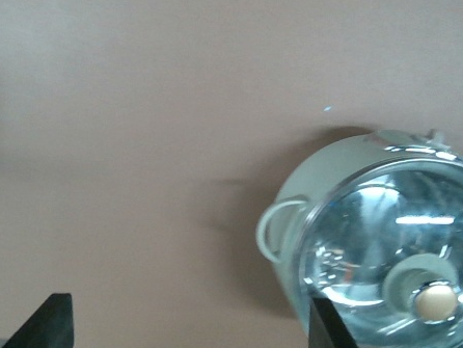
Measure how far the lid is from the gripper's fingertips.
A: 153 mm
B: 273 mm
B
